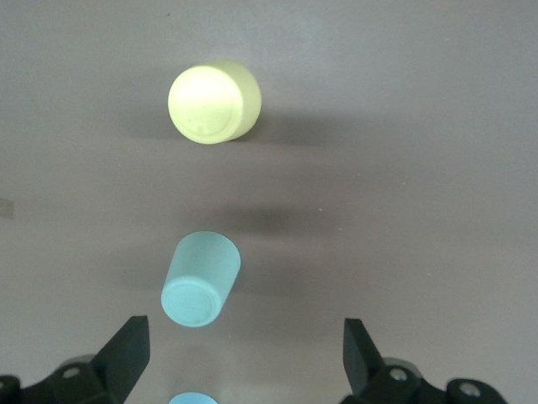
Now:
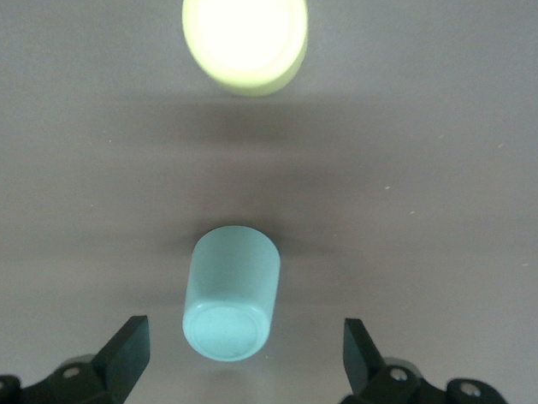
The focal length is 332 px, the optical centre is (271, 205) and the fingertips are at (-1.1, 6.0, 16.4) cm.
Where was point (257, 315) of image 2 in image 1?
[213, 295]
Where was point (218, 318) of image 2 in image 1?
[186, 294]
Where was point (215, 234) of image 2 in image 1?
[193, 236]
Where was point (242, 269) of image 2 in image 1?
[207, 262]
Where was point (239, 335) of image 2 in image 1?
[199, 307]
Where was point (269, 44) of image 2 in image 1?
[220, 119]
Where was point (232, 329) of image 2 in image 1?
[194, 302]
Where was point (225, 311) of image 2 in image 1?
[191, 290]
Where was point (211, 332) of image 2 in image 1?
[180, 304]
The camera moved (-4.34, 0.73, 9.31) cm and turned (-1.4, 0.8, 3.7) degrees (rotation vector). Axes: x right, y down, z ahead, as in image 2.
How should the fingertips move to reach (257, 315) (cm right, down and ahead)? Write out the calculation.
Same point in image 1: (213, 295)
Lens distortion: small
With the camera's turn undone = (213, 295) rotated by (1.4, -0.8, -3.7) degrees = (214, 290)
Parallax in x = 214 − 257 = -43 px
Pixels from centre = 214 − 271 = -57 px
Depth = (focal length × move right − pixels from centre × move ahead) ÷ parallax = (332 × (-4.34) − (-57) × 9.31) ÷ (-43) = (-1440.88 − (-530.67)) ÷ (-43) = -910.21 ÷ (-43) = 21.2 cm
Right of the camera = (x − centre x) × depth ÷ focal length = (257 − 271) × 21.2 ÷ 332 = -0.9 cm
Down from the camera = (y − centre y) × depth ÷ focal length = (315 − 205) × 21.2 ÷ 332 = 7.0 cm
From the fingertips = (right, down, depth) − fingertips = (-0.9, 7.0, 21.2) − (-1.1, 6.0, 16.4) = (0.2, 1.0, 4.8) cm
Between the fingers? no
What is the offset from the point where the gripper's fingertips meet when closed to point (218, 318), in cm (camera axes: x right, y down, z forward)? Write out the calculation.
Same point in image 1: (186, 294)
Lens distortion: small
With the camera's turn undone = (186, 294) rotated by (1.4, -0.8, -3.7) degrees = (187, 291)
Parallax in x = 187 − 218 = -31 px
Pixels from centre = 187 − 271 = -84 px
Depth = (focal length × move right − pixels from centre × move ahead) ÷ parallax = (332 × (-4.34) − (-84) × 9.31) ÷ (-31) = (-1440.88 − (-782.04)) ÷ (-31) = -658.84 ÷ (-31) = 21.3 cm
Right of the camera = (x − centre x) × depth ÷ focal length = (218 − 271) × 21.3 ÷ 332 = -3.4 cm
Down from the camera = (y − centre y) × depth ÷ focal length = (318 − 205) × 21.3 ÷ 332 = 7.2 cm
From the fingertips = (right, down, depth) − fingertips = (-3.4, 7.2, 21.3) − (-1.1, 6.0, 16.4) = (-2.3, 1.2, 4.9) cm
Between the fingers? no
